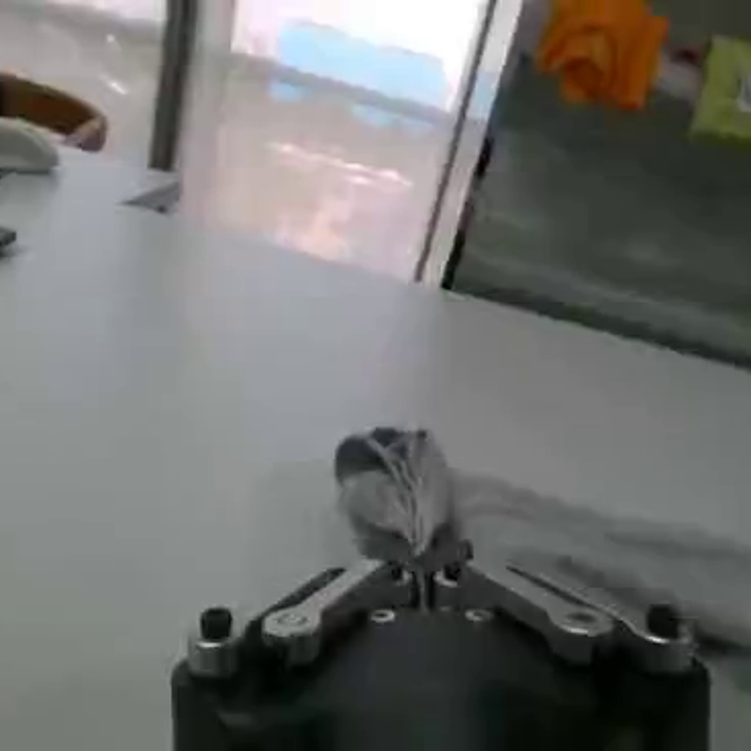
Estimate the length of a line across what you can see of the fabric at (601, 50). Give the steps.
Real size ≈ 17.9 cm
Opposite edges: (540, 44), (658, 57)
Apparent size = √((658 − 540)² + (57 − 44)²) = 119 px
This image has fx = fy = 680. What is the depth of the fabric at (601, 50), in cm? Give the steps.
Depth = focal length × real size ÷ apparent size = 680 × 17.9 ÷ 119 = 102.3 cm
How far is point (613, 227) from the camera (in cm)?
148.4
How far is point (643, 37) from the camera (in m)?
1.009
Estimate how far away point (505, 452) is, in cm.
34.3
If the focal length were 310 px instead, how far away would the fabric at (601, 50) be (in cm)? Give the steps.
Depth = focal length × real size ÷ apparent size = 310 × 17.9 ÷ 119 = 46.6 cm
